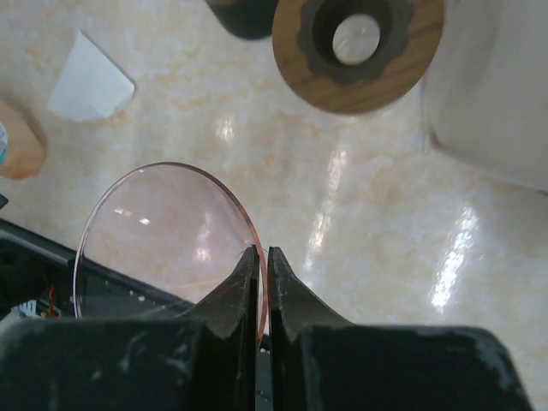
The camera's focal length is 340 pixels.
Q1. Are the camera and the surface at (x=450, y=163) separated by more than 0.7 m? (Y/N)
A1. N

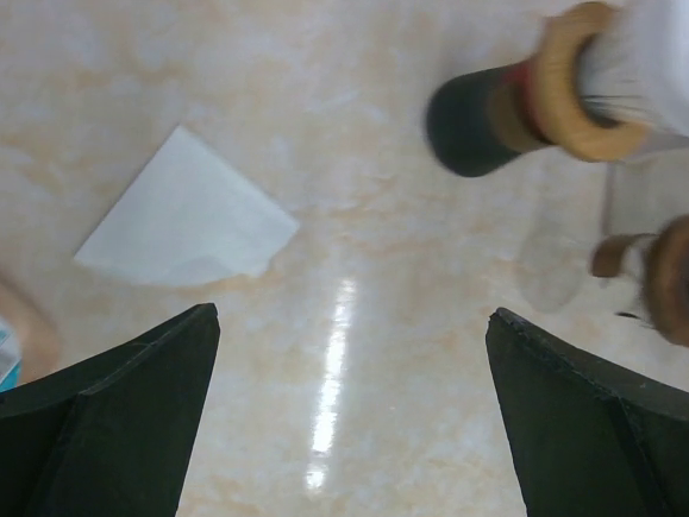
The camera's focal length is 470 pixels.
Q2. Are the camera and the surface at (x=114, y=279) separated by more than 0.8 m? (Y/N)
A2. N

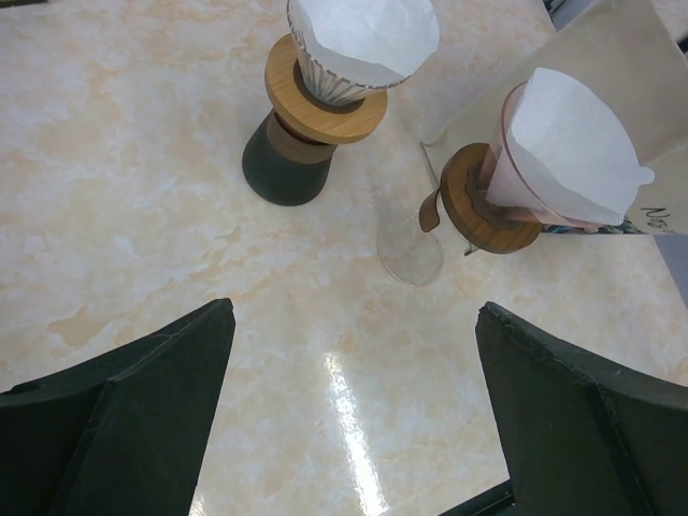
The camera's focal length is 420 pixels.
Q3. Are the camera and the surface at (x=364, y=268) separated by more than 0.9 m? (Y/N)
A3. N

